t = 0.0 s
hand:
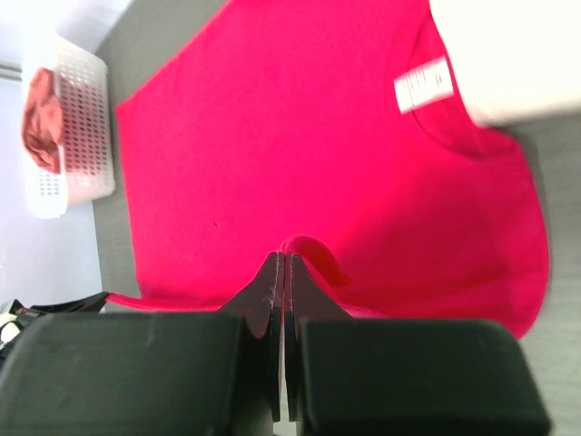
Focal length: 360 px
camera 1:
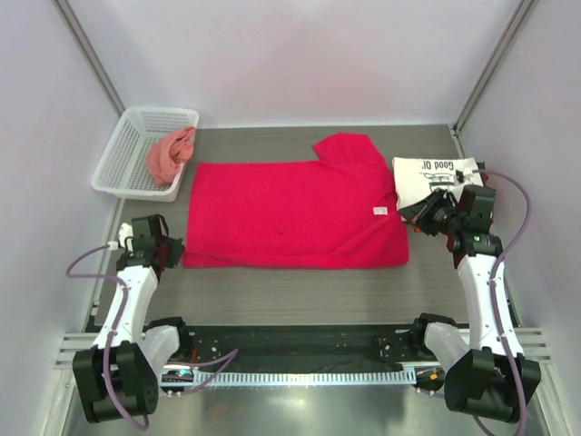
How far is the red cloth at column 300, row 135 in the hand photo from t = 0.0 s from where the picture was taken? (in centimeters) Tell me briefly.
It's 37.2 cm away.
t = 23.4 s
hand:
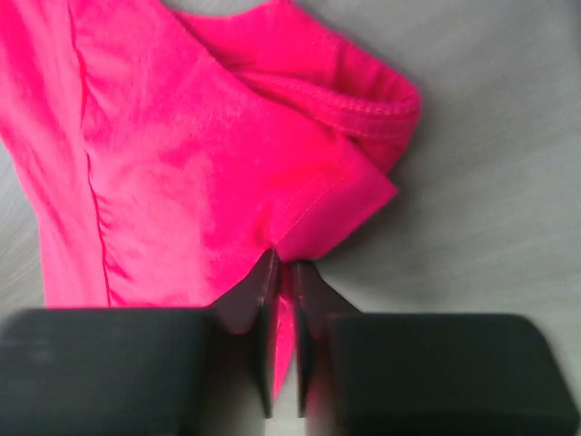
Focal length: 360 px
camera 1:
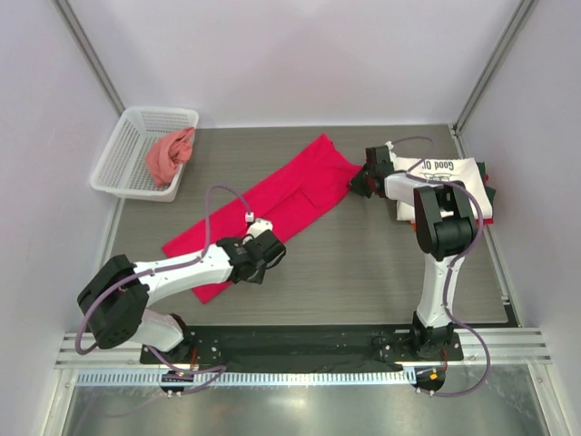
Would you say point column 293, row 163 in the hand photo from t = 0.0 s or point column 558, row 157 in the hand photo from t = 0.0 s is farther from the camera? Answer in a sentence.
Point column 293, row 163 in the hand photo from t = 0.0 s is farther.
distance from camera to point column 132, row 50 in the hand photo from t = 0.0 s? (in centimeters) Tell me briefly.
Maybe 64.5 cm.
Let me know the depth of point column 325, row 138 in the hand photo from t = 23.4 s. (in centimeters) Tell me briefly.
I'd say 12.5 cm.
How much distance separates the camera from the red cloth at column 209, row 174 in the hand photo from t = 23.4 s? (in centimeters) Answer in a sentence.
The camera is 15.7 cm from the red cloth at column 209, row 174 in the hand photo from t = 23.4 s.
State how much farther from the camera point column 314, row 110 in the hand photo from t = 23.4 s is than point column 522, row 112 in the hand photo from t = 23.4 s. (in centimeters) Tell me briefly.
Looks like 2.8 cm.
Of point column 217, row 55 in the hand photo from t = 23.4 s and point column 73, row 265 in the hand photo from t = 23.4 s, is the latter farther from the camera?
Yes.
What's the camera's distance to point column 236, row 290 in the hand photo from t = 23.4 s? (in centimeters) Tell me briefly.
9.9 cm from the camera.
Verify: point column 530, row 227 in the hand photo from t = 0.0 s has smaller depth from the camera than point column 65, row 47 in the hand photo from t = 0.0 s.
Yes.
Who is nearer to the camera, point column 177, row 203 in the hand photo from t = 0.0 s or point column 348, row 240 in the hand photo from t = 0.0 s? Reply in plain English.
Closer: point column 348, row 240 in the hand photo from t = 0.0 s
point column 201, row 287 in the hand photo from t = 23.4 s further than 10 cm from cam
Yes.
